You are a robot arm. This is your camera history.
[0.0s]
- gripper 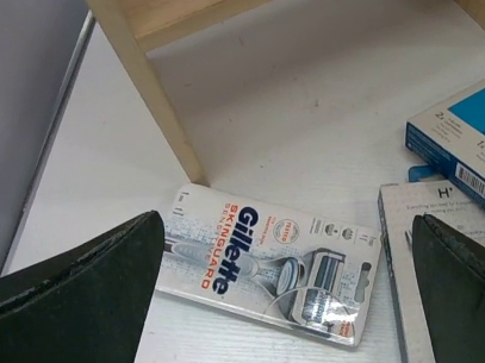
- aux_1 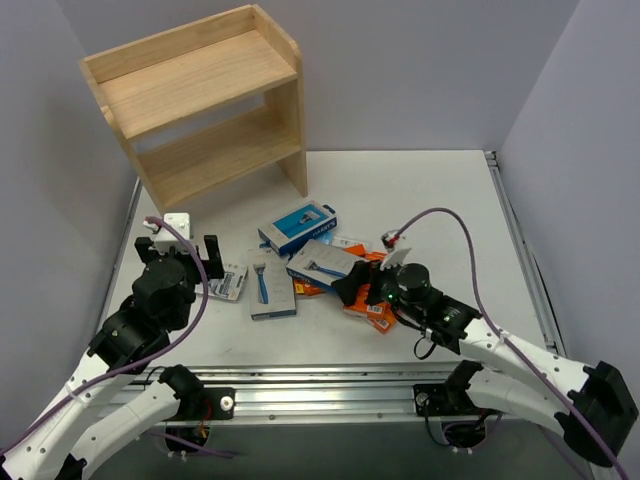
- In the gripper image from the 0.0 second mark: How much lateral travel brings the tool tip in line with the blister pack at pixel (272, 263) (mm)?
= left: 26
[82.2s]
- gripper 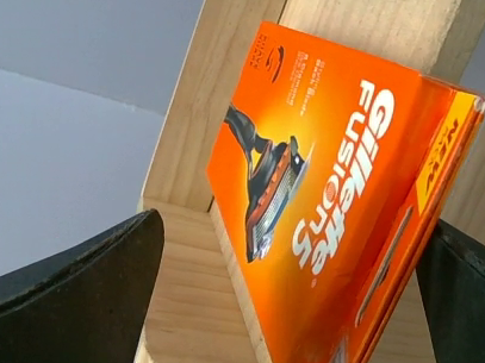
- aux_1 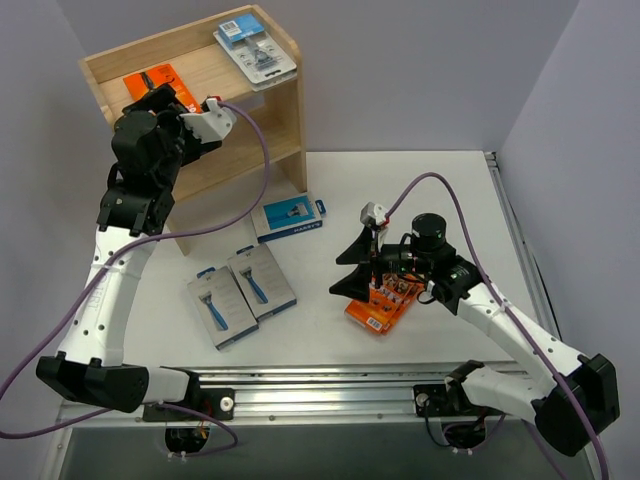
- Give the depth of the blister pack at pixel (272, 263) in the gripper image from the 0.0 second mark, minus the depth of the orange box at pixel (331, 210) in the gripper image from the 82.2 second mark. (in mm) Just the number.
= 275
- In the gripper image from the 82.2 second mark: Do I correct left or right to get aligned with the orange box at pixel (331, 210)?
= right
